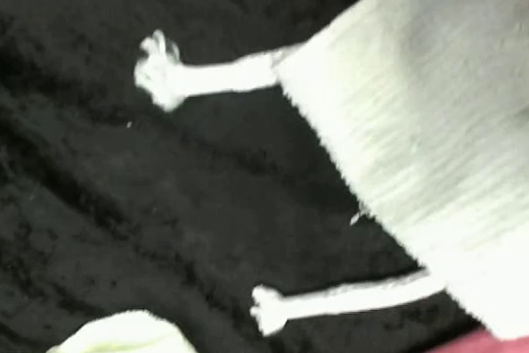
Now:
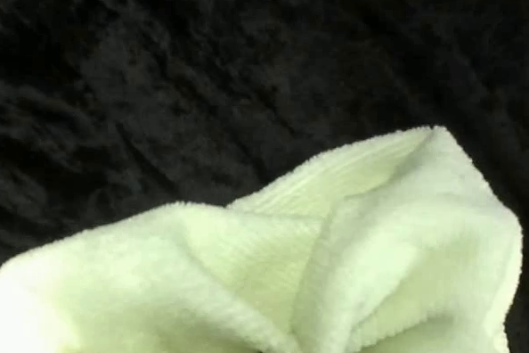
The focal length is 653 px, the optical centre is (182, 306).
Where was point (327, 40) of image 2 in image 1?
[86, 251]
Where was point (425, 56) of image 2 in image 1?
[146, 255]
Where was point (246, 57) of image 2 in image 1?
[41, 264]
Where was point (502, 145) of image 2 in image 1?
[203, 303]
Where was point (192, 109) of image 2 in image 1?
[19, 295]
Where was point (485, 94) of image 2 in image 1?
[188, 273]
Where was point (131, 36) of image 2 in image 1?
out of view
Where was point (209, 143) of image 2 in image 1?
[33, 313]
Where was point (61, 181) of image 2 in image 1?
out of view
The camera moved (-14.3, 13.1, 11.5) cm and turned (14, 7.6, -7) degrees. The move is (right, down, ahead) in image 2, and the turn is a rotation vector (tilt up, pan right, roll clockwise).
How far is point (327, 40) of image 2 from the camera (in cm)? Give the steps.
Same point in image 1: (86, 251)
Lens distortion: small
Without the rotation = (86, 251) rotated by (-14, -7.6, 7) degrees = (-8, 395)
Disparity in y = 395 - 40 = 355 px
Pixels from centre = 395 - 306 = 89 px
Depth = (focal length · move down - pixels from centre · move ahead) / disparity = (653 · 13.1 - 89 · 11.5) / 355 = (8554.3 - 1023.5) / 355 = 7530.8 / 355 = 21.2 cm
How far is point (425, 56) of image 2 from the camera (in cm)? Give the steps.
Same point in image 1: (146, 255)
Lens distortion: small
Without the rotation = (146, 255) rotated by (-14, -7.6, 7) degrees = (54, 406)
Disparity in x = 54 - 425 = -371 px
Pixels from centre = 54 - 182 = -128 px
Depth = (focal length · move right - pixels from centre · move ahead) / disparity = (653 · (-14.3) - (-128) · 11.5) / (-371) = (-9337.9 - (-1472)) / (-371) = -7865.9 / (-371) = 21.2 cm
